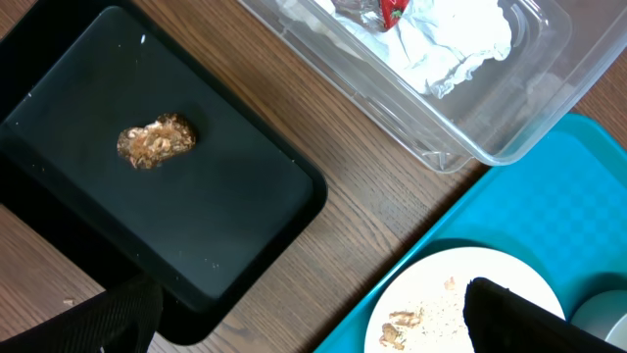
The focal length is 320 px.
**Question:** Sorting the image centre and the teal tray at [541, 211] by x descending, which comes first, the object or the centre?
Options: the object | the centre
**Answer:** the object

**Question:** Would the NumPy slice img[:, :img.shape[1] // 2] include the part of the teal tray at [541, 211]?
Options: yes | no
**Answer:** no

